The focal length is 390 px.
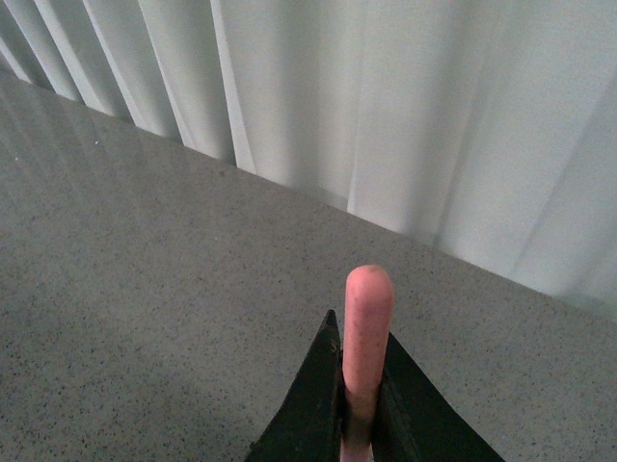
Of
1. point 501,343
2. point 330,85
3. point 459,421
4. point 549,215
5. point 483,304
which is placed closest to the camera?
point 459,421

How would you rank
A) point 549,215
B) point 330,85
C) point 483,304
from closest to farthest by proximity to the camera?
point 549,215 → point 483,304 → point 330,85

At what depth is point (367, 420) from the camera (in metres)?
0.079

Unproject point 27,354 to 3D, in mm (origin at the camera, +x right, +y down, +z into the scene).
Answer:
(-301, 127, 405)

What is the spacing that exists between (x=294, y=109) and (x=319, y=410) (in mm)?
496

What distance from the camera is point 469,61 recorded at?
36.0 centimetres

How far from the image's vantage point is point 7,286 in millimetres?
474

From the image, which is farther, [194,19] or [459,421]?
[194,19]

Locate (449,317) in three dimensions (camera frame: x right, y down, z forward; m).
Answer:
(0.154, 0.089, 0.421)

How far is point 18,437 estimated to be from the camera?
34.7 centimetres

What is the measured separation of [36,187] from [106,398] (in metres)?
0.424

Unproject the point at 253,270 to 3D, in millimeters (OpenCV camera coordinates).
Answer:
(-70, 44, 479)

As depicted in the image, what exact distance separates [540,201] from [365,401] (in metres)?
0.363

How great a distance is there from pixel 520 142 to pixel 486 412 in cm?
24.9

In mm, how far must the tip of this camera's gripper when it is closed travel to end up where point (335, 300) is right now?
347

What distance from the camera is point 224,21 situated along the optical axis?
44.9cm

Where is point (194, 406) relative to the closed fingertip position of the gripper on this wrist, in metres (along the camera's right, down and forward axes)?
(-0.117, 0.140, 0.261)

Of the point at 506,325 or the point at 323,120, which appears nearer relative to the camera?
the point at 506,325

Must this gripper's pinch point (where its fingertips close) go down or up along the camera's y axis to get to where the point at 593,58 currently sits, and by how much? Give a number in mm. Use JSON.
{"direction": "up", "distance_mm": 149}

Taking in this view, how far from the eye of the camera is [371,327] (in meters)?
0.070

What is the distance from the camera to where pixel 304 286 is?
459 millimetres

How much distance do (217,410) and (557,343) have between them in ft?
1.145

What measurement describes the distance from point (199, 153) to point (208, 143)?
2.9cm

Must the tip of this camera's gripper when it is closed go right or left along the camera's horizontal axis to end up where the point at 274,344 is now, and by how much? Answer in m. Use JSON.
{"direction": "left", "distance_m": 0.045}

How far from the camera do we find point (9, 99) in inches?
33.64

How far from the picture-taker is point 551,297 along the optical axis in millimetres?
433

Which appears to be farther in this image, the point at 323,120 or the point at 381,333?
the point at 323,120
